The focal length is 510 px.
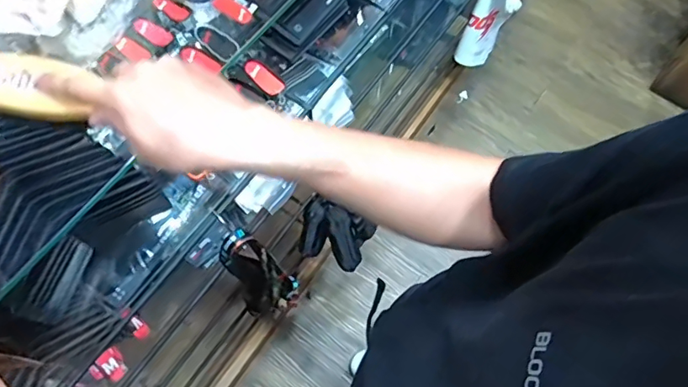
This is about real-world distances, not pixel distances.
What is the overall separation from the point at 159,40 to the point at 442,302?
639 mm

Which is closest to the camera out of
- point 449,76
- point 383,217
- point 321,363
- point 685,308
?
point 685,308

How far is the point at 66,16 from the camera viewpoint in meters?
0.41

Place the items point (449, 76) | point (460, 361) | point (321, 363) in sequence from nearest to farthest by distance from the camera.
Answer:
point (460, 361)
point (321, 363)
point (449, 76)

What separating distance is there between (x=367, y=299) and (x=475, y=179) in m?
1.21

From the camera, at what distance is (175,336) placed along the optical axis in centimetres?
138.3

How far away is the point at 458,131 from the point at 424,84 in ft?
0.78

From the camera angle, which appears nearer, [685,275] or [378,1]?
[685,275]

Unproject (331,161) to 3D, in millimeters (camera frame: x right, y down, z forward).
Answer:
(-9, -24, 384)

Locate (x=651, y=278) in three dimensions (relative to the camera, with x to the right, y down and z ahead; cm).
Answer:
(13.4, 3.7, 22.1)

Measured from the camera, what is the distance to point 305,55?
2.997ft

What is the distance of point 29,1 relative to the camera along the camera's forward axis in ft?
1.34

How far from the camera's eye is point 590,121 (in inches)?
73.46

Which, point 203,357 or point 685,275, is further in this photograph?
point 203,357

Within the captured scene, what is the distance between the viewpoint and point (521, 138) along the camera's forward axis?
1.82m

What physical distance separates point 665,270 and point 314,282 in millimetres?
1392

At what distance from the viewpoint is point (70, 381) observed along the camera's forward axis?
77.3 cm

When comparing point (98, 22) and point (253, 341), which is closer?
point (98, 22)

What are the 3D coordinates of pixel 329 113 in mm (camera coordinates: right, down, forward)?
(-25, -144, 913)

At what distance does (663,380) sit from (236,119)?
295 millimetres

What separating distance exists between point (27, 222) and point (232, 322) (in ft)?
2.62

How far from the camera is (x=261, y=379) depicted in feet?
4.85

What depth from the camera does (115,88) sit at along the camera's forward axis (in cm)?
36.2
